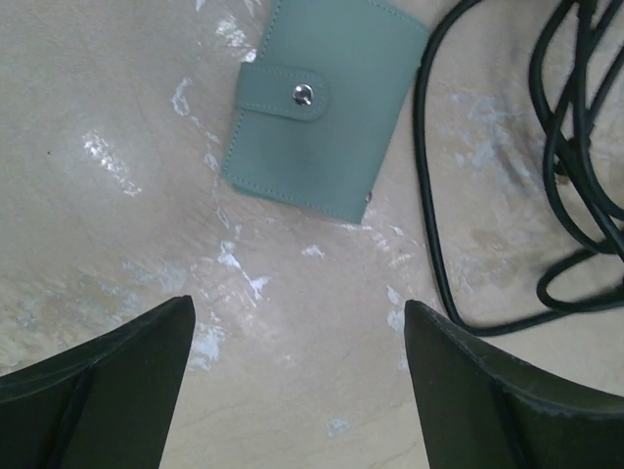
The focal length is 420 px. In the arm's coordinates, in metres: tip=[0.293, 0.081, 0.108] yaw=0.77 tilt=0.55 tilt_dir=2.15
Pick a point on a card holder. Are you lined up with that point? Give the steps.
Card holder: at (319, 108)
Going straight down, the gripper lands at: (284, 231)
Offset right in the picture ≈ 0.017 m
Offset up in the picture ≈ 0.067 m
Picture right, in the arm's axes = (cos(yaw), sin(yaw)) = (cos(0.77), sin(0.77)) = (0.718, 0.696)
Picture up, in the arm's axes = (-sin(yaw), cos(yaw)) = (-0.696, 0.718)
Move = offset right × picture right + offset up × picture up = 0.017 × (0.718, 0.696) + 0.067 × (-0.696, 0.718) = (-0.034, 0.060) m
Goal = tip + move = (0.293, 0.081) + (-0.034, 0.060) = (0.259, 0.141) m
Distance to move = √((-0.034)² + 0.060²) = 0.069 m
Lined up (within 0.02 m)? 0.069 ≥ 0.02, so no
